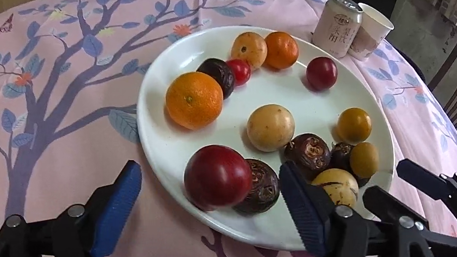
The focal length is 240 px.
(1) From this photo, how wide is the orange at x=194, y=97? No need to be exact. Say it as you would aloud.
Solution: Five centimetres
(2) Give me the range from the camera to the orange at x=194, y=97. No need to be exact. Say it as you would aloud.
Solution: Eighteen centimetres
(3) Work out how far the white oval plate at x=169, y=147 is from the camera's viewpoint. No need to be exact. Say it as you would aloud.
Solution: Eighteen centimetres
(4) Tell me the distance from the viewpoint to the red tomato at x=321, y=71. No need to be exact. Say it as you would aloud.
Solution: Twenty-four centimetres
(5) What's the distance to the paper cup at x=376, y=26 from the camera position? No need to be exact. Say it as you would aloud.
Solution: Twenty-eight centimetres
